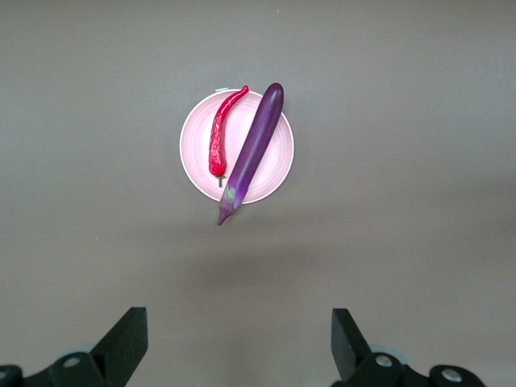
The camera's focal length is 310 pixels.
Q1. Assess: is the long purple eggplant too wide for a finger spread of 5 cm?
Options: No | Yes
A1. No

Q2. Work out the camera-relative left/right, up/down and forward/back move that takes the pink plate located at (x=194, y=141) to the spot where the red chili pepper located at (x=218, y=155) is.
Options: right by 4.3 cm, then up by 2.6 cm, then back by 1.4 cm | left by 4.3 cm, then up by 2.6 cm, then back by 1.4 cm | right by 4.3 cm, then down by 2.6 cm, then back by 1.4 cm | left by 4.3 cm, then down by 2.6 cm, then back by 1.4 cm
A2. right by 4.3 cm, then down by 2.6 cm, then back by 1.4 cm

Q3. How do I get the long purple eggplant located at (x=269, y=109) to the location of the red chili pepper located at (x=218, y=155)? Answer in camera directions: left/right, up/down, forward/back.
Options: right by 8.7 cm, then down by 6.9 cm, then forward by 3.6 cm | left by 8.7 cm, then up by 6.9 cm, then forward by 3.6 cm | right by 8.7 cm, then up by 6.9 cm, then forward by 3.6 cm | left by 8.7 cm, then down by 6.9 cm, then forward by 3.6 cm
A3. left by 8.7 cm, then down by 6.9 cm, then forward by 3.6 cm

